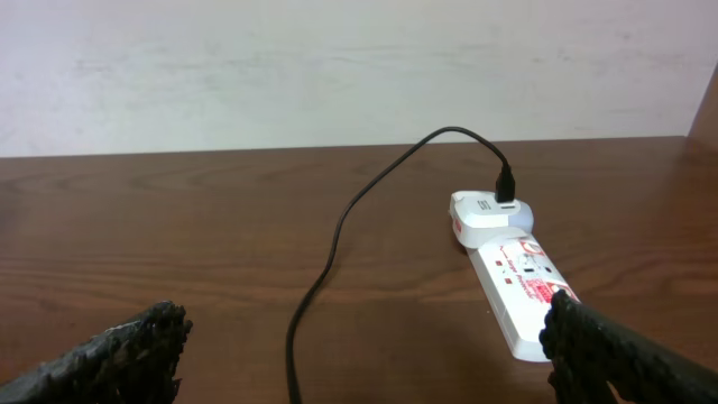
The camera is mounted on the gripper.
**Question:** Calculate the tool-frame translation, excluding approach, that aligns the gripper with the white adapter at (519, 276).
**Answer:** right: 13.7 cm, down: 11.5 cm

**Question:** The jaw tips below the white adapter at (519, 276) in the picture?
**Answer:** yes

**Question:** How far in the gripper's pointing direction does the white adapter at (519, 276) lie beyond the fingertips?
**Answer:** 18.1 cm

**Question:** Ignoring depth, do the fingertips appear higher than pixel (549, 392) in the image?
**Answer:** yes

